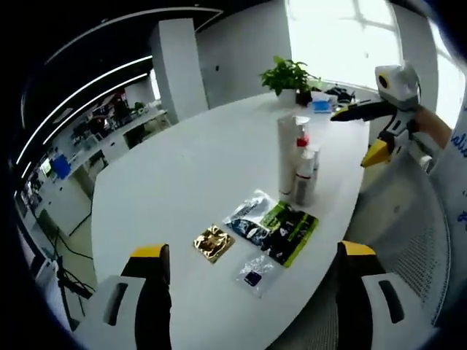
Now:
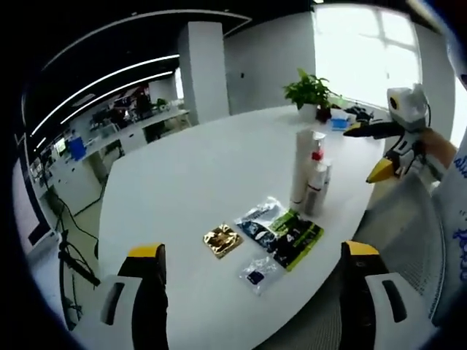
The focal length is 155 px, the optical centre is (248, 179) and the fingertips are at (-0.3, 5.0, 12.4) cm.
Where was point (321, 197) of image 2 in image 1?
[311, 185]
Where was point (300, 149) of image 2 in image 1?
[284, 137]
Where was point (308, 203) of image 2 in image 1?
[298, 192]
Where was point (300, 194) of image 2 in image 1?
[288, 184]
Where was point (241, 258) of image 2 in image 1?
[235, 260]
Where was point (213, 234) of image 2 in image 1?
[203, 238]
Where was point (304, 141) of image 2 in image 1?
[287, 128]
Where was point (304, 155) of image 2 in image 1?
[289, 143]
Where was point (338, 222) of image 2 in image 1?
[333, 208]
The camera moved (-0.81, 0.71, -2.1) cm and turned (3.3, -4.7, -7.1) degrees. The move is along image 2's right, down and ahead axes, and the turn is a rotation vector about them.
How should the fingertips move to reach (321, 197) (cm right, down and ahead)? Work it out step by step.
Same point in image 1: (311, 185)
Lens distortion: small
Corrected for the turn = (311, 185) rotated by (-3.3, 4.7, 7.1) degrees = (325, 203)
Shift in y = 203 - 197 = 6 px, too small to triangulate
Estimated depth ≈ 29.9 cm
Right of the camera ≈ 15.3 cm
Down from the camera ≈ 3.8 cm
From the fingertips = (right, down, depth) - fingertips = (15.3, 3.8, 29.9) - (-0.3, 5.0, 12.4) = (15.6, -1.2, 17.5) cm
If I closed now, would that point be between the fingertips? no
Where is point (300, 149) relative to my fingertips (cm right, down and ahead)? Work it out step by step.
Same point in image 1: (284, 137)
Lens distortion: small
Corrected for the turn = (284, 137) rotated by (-3.3, 4.7, 7.1) degrees = (302, 151)
Shift in x = 302 - 300 = 2 px, too small to triangulate
Estimated depth ≈ 24.4 cm
Right of the camera ≈ 8.7 cm
Down from the camera ≈ -5.0 cm
From the fingertips = (right, down, depth) - fingertips = (8.7, -5.0, 24.4) - (-0.3, 5.0, 12.4) = (9.0, -10.0, 12.0) cm
If I closed now, would that point be between the fingertips? no
